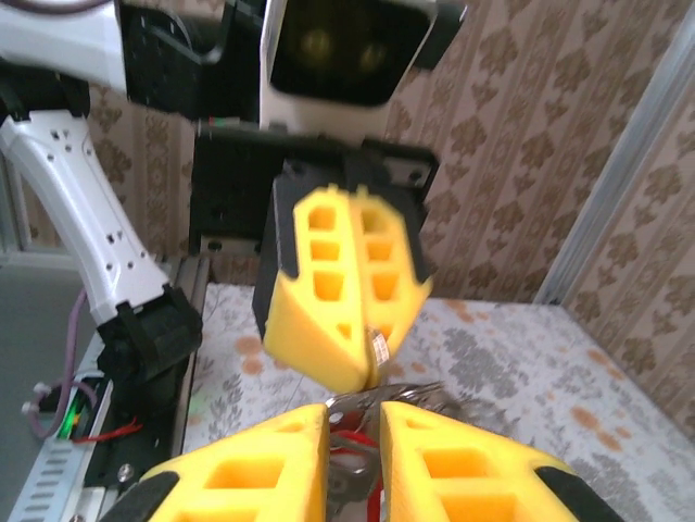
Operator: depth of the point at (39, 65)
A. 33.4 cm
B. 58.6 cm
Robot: A
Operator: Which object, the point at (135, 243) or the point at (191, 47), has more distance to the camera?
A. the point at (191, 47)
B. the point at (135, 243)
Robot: B
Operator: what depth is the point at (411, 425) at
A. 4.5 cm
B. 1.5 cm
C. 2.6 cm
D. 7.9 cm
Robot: D
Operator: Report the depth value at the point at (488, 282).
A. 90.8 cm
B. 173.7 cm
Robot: A
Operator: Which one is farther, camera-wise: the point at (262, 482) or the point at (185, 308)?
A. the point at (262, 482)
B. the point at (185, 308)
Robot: B
